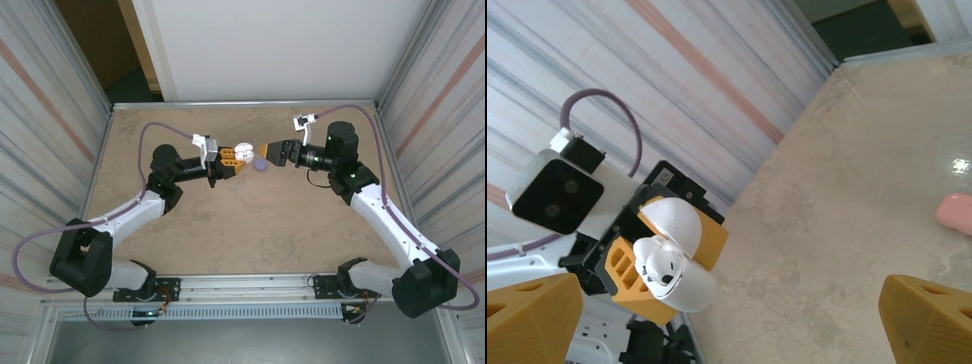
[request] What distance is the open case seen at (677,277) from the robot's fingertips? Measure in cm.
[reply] 5.4 cm
